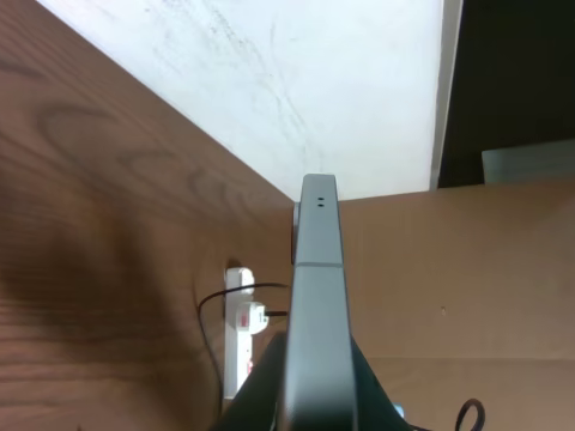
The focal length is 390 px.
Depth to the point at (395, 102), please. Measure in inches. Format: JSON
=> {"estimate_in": 21.9}
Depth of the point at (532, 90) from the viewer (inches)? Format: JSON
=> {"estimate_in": 22.5}
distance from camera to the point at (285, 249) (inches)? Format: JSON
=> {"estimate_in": 38.5}
